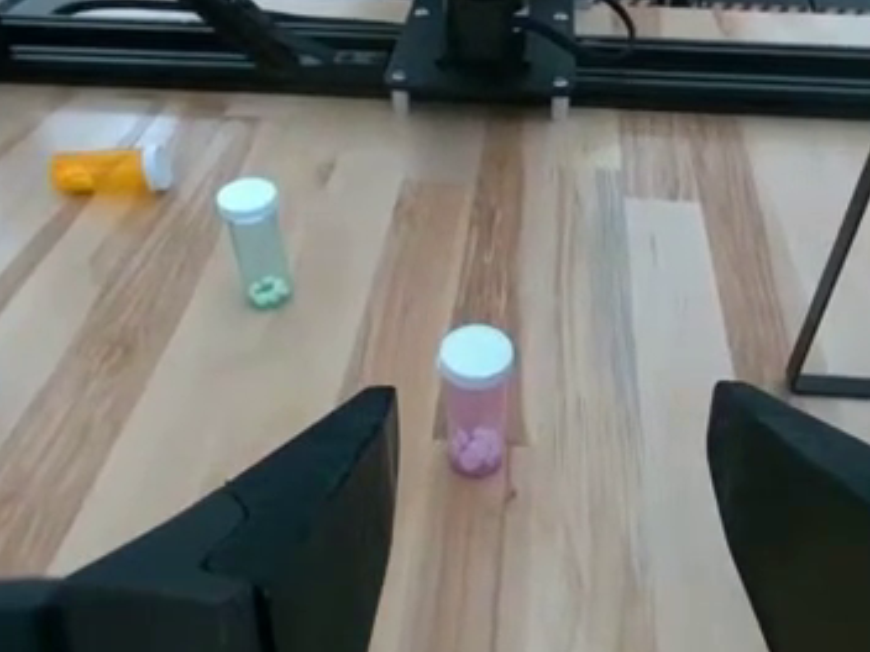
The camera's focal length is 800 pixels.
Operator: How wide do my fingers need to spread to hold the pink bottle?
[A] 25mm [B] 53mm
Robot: A
